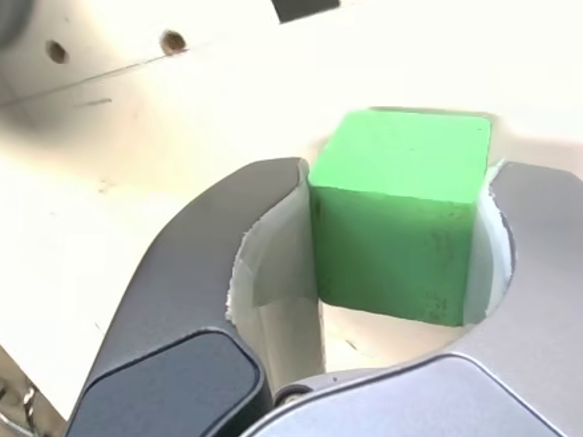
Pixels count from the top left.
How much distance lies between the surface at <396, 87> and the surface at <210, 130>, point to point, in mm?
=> 70
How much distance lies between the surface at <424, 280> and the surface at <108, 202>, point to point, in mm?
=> 162
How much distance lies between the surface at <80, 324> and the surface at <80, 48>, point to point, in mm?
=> 175
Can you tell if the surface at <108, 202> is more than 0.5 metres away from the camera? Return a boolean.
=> false
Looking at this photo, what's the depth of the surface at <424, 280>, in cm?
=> 12
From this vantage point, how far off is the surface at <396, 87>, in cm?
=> 15
